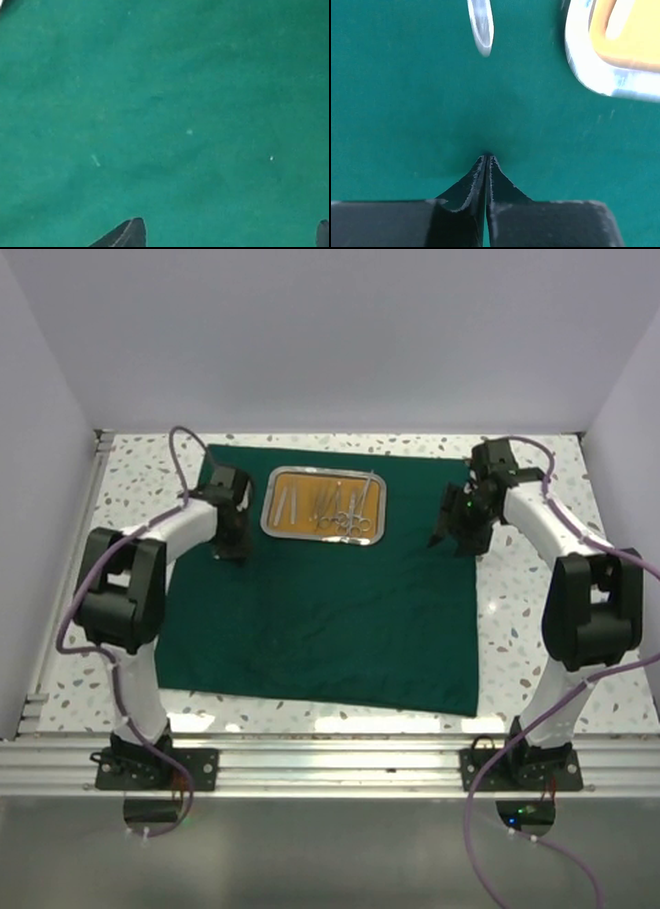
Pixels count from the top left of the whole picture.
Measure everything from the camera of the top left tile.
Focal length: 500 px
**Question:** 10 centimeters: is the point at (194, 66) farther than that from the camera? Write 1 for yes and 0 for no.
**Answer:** 1

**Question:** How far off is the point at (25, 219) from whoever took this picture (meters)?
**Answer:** Somewhere near 0.311 meters.

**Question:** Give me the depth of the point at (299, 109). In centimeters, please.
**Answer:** Approximately 20.0 centimeters.

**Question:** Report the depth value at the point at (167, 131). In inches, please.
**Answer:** The point at (167, 131) sits about 9.2 inches away.

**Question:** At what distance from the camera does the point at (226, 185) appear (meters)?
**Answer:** It's about 0.235 meters away.

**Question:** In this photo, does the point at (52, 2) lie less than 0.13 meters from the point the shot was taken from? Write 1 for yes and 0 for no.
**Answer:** 0

